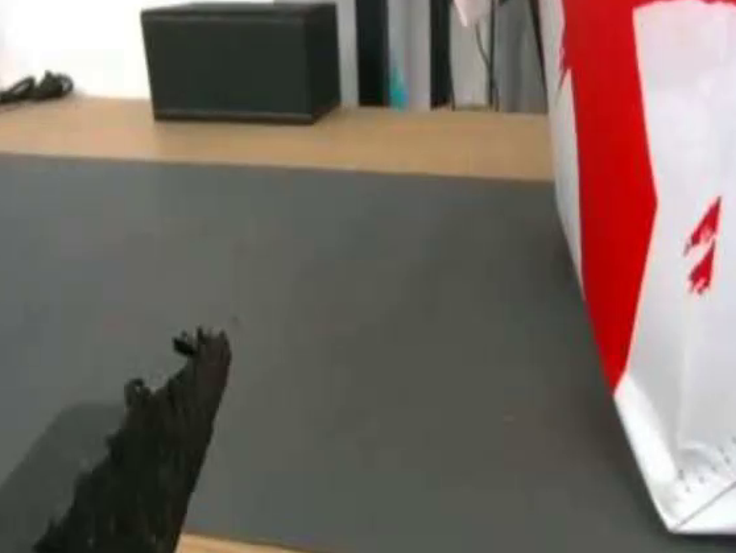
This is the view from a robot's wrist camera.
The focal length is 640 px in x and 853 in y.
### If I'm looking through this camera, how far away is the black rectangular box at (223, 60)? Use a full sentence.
The depth of the black rectangular box at (223, 60) is 73.9 cm.

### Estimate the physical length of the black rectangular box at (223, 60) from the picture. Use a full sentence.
The length of the black rectangular box at (223, 60) is about 22.2 cm.

